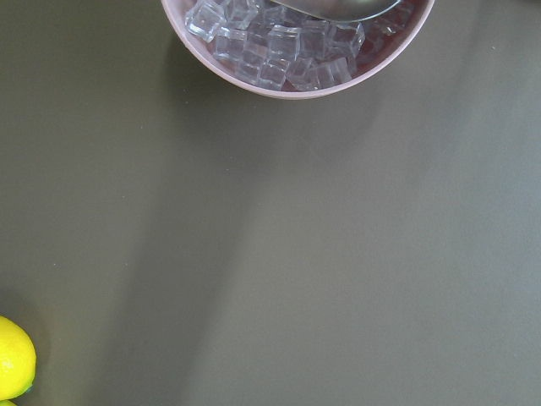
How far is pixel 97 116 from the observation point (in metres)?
0.377

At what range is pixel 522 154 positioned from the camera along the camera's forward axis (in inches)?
14.15

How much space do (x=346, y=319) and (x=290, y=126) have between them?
19.0 cm

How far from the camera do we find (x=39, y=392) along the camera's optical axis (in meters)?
0.384

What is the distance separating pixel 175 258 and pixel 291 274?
0.368 feet

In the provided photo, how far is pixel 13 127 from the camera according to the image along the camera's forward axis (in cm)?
38.1

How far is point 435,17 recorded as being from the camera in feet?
1.185

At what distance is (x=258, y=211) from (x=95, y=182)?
16.1 cm

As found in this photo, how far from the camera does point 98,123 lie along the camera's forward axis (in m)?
0.377

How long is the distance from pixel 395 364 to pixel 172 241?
9.49 inches

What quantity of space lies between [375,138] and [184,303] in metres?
0.240

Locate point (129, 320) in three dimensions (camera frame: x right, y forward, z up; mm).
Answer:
(-138, 379, -116)

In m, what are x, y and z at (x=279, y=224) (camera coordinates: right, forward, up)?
(0.007, 0.371, -0.022)

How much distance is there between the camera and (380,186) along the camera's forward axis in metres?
0.366

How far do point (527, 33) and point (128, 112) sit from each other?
37.9 cm

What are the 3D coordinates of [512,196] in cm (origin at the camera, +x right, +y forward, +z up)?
(22.3, 36.0, 0.5)

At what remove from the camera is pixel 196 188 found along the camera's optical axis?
14.74 inches

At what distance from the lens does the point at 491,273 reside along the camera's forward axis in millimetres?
362

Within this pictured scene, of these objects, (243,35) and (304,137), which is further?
(304,137)

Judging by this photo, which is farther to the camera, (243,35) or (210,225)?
(210,225)

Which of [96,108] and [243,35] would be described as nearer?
[243,35]
